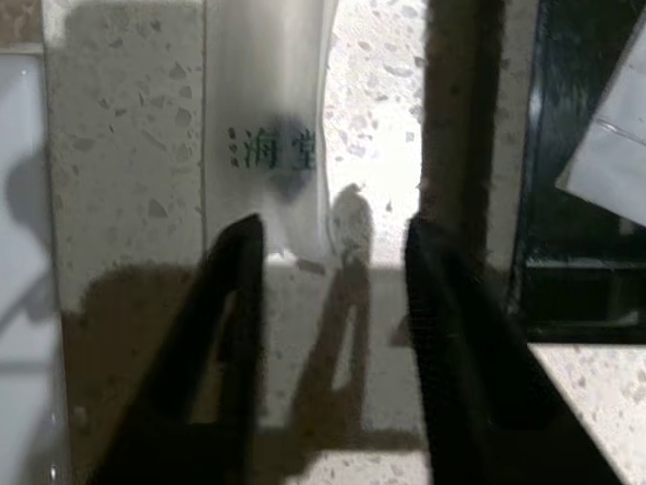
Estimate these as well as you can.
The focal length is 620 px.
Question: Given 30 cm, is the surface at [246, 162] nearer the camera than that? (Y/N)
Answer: Y.

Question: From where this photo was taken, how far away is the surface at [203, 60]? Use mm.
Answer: Approx. 155 mm.

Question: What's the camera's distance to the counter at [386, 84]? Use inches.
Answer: Approx. 6.3 in.

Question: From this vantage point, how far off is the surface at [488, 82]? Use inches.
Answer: Approx. 6.4 in.

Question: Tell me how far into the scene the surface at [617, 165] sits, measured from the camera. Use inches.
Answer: Approx. 6.2 in.

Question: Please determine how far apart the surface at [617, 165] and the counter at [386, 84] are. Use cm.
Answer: Approx. 6.1 cm.

